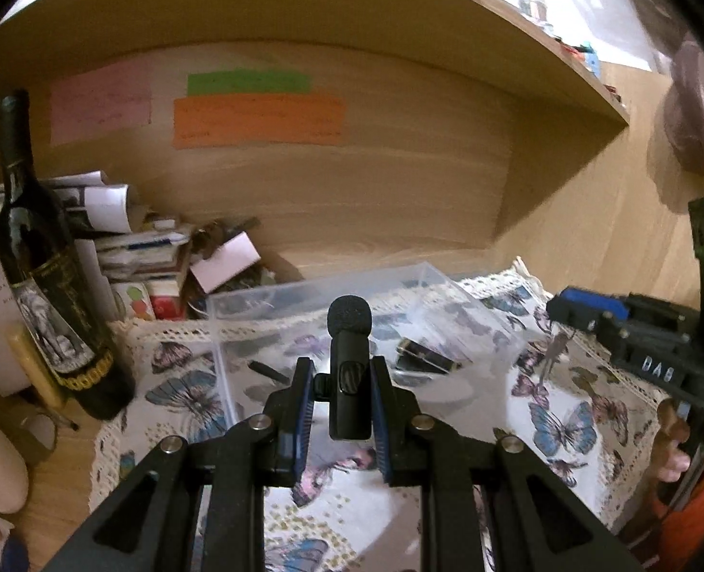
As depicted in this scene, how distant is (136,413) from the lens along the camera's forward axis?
194mm

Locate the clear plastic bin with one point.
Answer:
(293, 294)

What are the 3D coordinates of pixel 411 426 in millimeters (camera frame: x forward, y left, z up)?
(74, -17, -38)

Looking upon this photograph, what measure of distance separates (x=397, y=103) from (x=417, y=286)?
246mm

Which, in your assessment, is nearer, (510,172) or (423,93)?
(423,93)

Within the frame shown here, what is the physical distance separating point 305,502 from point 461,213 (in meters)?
0.464

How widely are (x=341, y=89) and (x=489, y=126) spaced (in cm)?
25.6

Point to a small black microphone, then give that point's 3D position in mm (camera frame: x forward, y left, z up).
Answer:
(350,365), at (111, 1, -31)

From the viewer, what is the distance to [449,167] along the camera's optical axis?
1.359 ft

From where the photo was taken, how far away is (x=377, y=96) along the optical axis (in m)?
0.323

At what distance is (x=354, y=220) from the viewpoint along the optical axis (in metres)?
0.407

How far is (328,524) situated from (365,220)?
36.7 cm

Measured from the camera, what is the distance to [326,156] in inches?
13.60

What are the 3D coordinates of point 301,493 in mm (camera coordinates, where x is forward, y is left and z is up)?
(176, 36, -152)

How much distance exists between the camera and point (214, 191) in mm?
314

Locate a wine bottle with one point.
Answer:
[44, 269]

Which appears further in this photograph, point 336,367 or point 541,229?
point 541,229

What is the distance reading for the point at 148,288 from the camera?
23.2cm

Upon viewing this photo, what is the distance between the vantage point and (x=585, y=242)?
0.335 m

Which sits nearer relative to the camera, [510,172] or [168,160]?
[168,160]

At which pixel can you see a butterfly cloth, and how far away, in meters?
(342, 518), 0.162 meters
